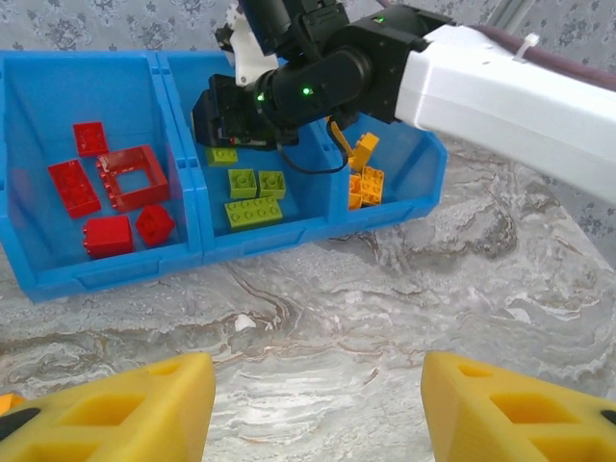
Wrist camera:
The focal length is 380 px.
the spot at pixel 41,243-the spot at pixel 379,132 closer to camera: The spot at pixel 41,243
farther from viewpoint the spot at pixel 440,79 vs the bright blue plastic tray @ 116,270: The bright blue plastic tray @ 116,270
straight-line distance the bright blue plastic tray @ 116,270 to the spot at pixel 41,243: 8.2 centimeters
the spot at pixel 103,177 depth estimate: 42.7 centimeters
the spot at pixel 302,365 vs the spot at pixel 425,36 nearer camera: The spot at pixel 425,36
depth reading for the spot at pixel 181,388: 7.3 centimeters
